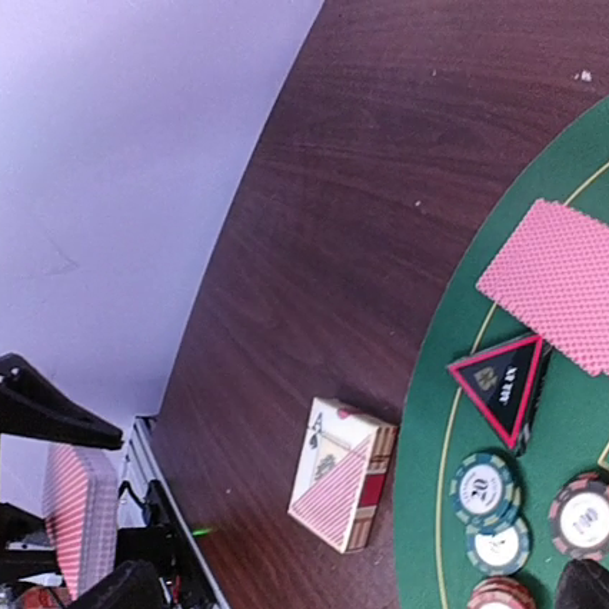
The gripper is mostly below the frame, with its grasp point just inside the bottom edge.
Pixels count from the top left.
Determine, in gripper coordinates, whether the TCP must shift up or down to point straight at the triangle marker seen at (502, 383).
down
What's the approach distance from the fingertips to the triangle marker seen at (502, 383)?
15.2 centimeters
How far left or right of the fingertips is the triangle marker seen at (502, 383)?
right 7.6 centimeters
